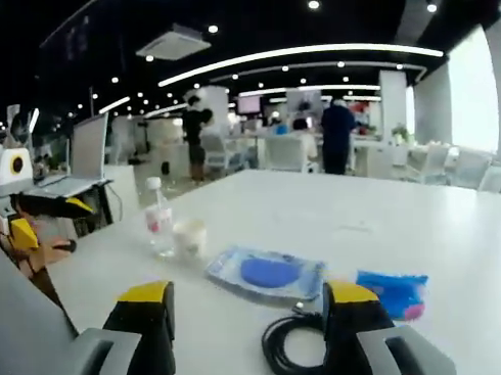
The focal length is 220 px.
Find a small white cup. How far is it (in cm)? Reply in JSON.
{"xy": [190, 234], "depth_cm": 39.3}
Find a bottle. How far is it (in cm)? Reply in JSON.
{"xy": [157, 214], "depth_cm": 42.5}
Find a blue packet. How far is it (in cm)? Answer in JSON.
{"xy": [399, 293], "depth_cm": 25.1}
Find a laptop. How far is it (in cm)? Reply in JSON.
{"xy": [88, 142], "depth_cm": 68.7}
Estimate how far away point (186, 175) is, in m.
4.643
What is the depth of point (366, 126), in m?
5.024
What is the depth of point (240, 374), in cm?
18.7
